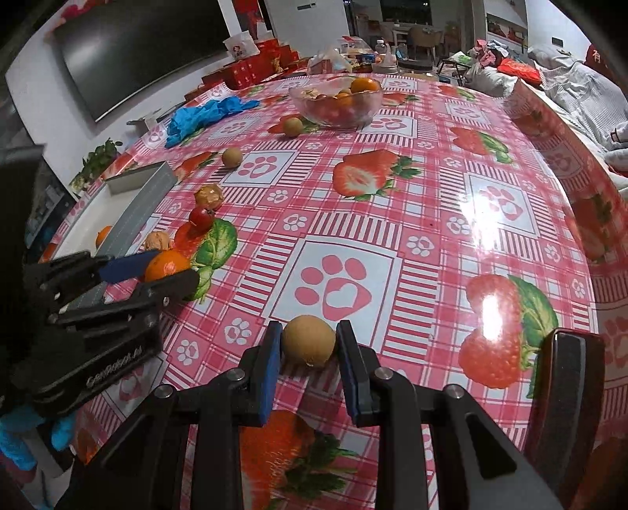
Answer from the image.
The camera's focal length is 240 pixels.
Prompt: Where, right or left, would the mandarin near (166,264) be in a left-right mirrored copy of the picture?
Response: Right

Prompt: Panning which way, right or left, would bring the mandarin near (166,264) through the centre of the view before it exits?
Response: Left

